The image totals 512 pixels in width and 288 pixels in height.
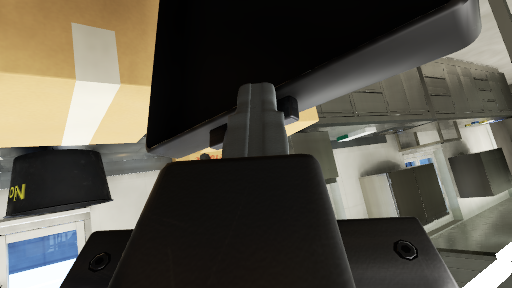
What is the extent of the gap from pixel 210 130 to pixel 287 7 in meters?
0.122

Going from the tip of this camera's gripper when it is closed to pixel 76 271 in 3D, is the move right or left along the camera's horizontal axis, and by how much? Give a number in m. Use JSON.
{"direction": "left", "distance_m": 0.041}

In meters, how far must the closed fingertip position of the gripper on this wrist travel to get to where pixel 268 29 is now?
0.098

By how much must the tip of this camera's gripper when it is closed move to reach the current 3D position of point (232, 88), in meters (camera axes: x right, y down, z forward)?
(-0.023, -0.022, 0.083)

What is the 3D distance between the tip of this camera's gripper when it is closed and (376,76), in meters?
0.070

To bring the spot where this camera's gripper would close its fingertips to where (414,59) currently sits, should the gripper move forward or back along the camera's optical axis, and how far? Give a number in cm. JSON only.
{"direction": "back", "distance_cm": 2.8}

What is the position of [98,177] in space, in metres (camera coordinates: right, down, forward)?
(-0.835, 0.178, 1.405)

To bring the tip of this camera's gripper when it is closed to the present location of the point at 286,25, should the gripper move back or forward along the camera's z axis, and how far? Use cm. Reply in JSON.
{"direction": "forward", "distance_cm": 5.3}

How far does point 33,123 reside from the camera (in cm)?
43.0

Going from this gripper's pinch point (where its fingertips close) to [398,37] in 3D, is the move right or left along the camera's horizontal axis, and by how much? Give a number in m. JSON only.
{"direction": "right", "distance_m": 0.064}

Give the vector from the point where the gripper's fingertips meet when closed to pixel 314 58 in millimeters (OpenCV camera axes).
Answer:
(41, -32, 26)

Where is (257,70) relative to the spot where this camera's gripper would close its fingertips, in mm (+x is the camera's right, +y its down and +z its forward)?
(0, -34, 65)

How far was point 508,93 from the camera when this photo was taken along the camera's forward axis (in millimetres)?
4539

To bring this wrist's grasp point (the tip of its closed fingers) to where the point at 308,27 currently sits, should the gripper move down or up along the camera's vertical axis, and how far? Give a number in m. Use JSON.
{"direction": "up", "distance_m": 0.059}

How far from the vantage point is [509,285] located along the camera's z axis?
6.729 ft

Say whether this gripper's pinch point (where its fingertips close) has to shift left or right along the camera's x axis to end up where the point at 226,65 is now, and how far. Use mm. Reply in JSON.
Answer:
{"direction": "left", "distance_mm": 30}

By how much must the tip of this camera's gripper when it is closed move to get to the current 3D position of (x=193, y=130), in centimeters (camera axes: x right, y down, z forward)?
(-5.2, 1.9, 5.1)

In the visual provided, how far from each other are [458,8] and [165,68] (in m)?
0.279

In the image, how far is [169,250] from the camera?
0.036m

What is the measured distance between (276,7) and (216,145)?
13.3 cm
